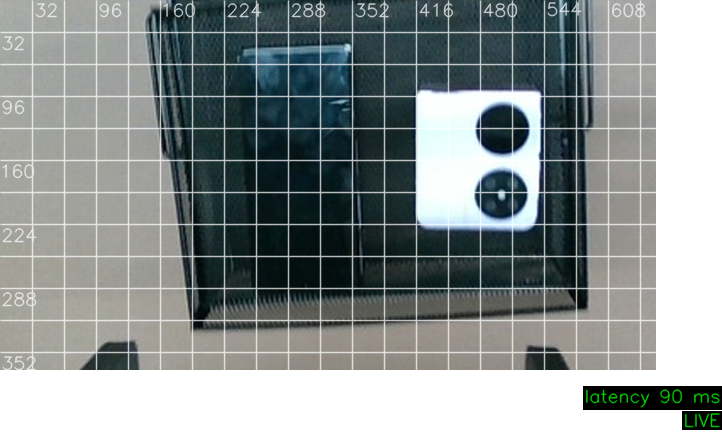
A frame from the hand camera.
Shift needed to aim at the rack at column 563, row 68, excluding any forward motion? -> Slide 12.7 cm right and 6.4 cm up.
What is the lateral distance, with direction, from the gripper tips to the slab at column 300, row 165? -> Best guess: 3.6 cm left.
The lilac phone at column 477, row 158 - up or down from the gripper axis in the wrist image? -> That's a move up.
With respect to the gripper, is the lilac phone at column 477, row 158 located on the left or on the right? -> Confirmed: right.
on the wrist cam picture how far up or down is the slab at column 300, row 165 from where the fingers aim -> Moving 0.4 cm up aligns it.
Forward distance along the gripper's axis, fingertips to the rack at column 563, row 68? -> 25.1 cm.
